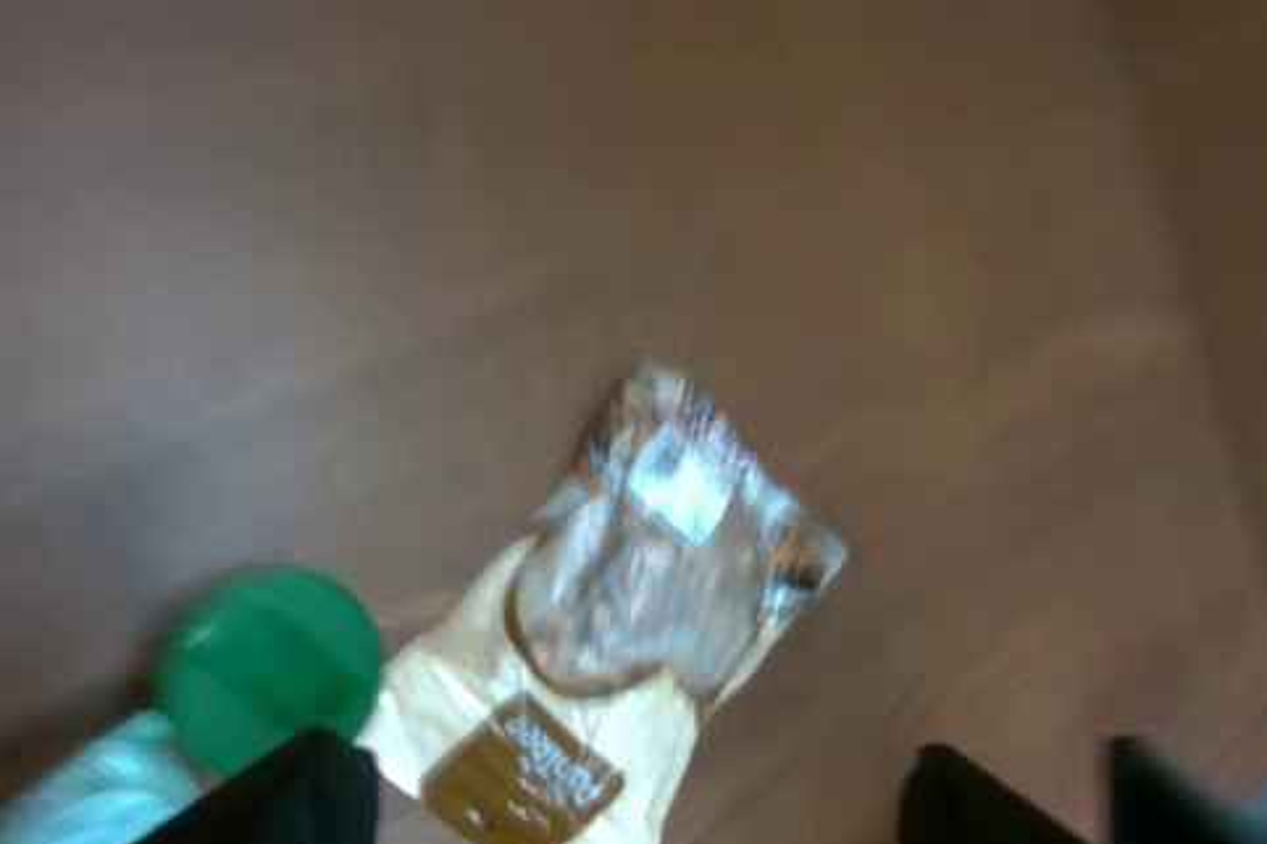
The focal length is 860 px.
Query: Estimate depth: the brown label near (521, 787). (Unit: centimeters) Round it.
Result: ~36 cm
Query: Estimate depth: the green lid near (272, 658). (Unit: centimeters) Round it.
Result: ~26 cm
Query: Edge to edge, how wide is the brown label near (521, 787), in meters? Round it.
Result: ~0.06 m
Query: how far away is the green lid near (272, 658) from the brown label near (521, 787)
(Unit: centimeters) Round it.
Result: ~14 cm
